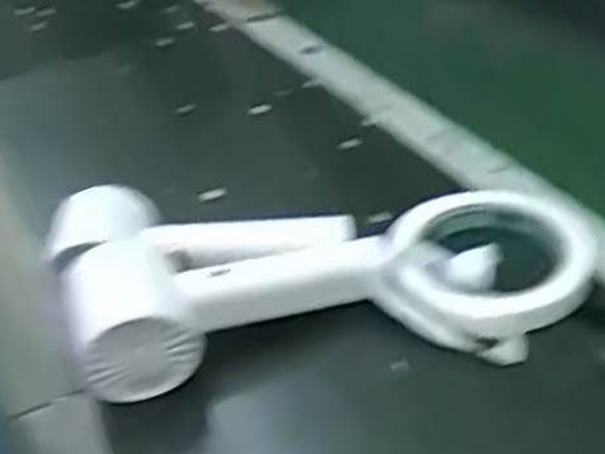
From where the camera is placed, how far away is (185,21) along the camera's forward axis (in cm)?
76.7

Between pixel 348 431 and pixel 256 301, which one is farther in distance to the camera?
pixel 256 301

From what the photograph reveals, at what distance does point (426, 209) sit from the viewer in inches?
18.85

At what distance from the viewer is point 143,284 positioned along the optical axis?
1.449 feet

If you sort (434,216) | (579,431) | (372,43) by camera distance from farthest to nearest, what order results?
1. (372,43)
2. (434,216)
3. (579,431)

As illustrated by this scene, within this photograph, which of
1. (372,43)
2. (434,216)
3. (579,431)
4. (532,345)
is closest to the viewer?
(579,431)

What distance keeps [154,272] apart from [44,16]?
438 mm

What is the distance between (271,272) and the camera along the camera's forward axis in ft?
1.384

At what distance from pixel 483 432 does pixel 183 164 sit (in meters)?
0.567

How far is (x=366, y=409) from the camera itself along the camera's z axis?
38.5 centimetres

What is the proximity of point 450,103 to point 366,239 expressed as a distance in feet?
1.867

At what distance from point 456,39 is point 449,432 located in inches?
25.09

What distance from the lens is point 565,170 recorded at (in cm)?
79.3

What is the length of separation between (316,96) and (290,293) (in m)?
0.226

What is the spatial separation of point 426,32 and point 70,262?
2.053 ft

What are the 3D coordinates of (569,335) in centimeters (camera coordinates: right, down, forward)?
(13.1, 5.3, 41.1)

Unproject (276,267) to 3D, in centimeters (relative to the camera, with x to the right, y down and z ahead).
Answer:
(-1.3, 2.0, 42.3)

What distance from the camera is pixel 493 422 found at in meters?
0.379

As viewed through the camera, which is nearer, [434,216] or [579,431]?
[579,431]

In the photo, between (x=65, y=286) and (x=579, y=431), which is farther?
(x=65, y=286)

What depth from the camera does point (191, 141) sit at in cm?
87.0

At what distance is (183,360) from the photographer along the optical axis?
39.3 centimetres

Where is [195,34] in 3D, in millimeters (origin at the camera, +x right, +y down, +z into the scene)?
(-98, -176, 773)
